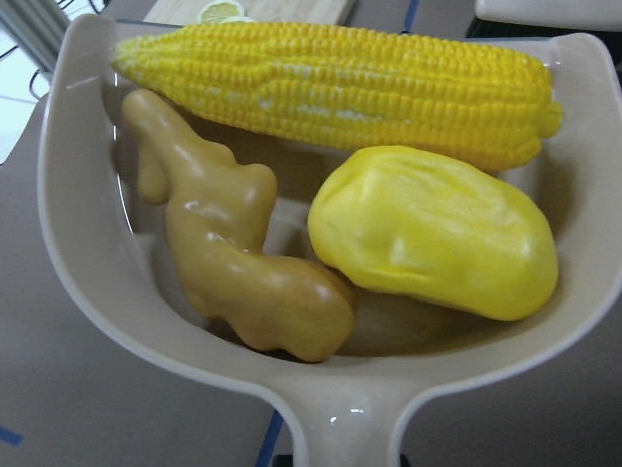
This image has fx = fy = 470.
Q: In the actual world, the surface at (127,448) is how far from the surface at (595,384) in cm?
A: About 37.4 centimeters
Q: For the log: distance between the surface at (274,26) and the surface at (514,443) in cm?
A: About 33.1 centimeters
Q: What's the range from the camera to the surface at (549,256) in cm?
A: About 15.6 centimeters
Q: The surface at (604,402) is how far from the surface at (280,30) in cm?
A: About 35.2 centimeters
